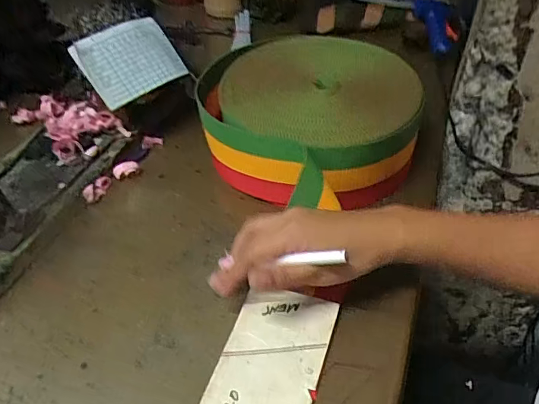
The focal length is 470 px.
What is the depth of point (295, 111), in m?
0.458
